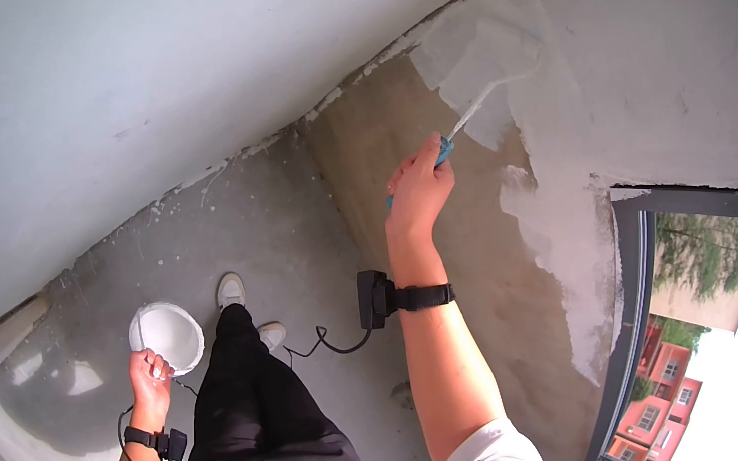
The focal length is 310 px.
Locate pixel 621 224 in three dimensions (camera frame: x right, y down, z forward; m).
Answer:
(0.344, -0.007, 0.315)

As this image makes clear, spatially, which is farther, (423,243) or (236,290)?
(236,290)

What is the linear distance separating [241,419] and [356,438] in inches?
38.78

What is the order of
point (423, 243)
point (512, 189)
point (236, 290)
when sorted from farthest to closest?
point (236, 290), point (512, 189), point (423, 243)

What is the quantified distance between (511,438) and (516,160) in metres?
0.386

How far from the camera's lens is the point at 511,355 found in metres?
0.696

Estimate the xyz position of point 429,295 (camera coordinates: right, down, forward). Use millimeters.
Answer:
(64, 69, 319)

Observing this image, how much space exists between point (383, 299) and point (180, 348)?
576 mm

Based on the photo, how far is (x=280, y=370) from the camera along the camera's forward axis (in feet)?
2.554

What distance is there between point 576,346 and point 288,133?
3.551 feet

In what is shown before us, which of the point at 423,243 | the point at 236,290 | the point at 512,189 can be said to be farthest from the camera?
the point at 236,290

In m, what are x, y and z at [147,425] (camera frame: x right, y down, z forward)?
(-0.335, 0.298, 0.304)

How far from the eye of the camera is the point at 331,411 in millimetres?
1245

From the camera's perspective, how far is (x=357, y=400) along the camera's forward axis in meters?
1.262

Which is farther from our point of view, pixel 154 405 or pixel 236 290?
pixel 236 290

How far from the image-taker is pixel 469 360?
0.971ft

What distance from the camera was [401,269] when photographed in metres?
0.340

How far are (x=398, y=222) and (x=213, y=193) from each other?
2.835 feet

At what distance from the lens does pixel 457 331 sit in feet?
1.029

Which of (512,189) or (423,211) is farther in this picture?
(512,189)

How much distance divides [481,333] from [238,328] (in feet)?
2.526

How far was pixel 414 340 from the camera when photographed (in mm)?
317

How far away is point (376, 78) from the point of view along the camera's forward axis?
598mm
